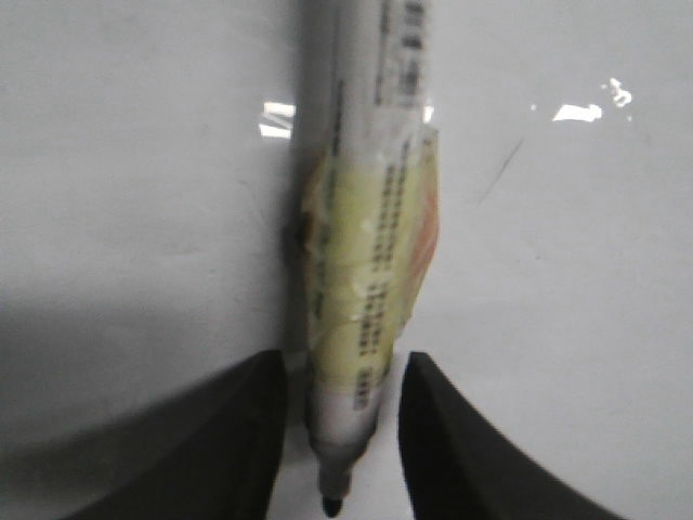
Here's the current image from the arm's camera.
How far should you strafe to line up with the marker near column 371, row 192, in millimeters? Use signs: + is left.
-4
